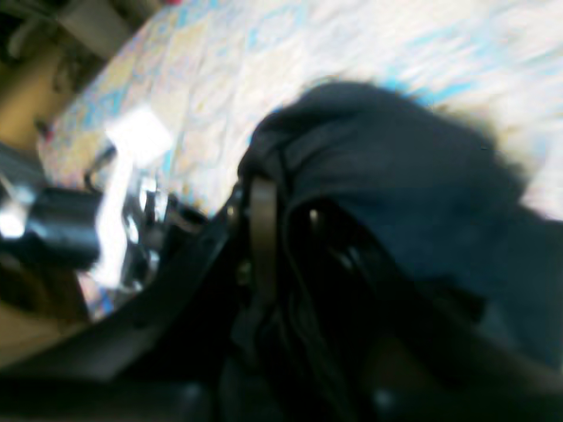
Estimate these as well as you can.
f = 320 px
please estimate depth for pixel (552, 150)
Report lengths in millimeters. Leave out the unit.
202
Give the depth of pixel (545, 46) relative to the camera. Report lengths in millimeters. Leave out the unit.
232
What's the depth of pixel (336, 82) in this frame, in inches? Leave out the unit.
12.2
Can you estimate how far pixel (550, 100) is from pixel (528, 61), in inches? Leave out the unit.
1.6
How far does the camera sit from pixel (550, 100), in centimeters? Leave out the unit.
21.5
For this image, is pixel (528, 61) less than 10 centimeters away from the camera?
no
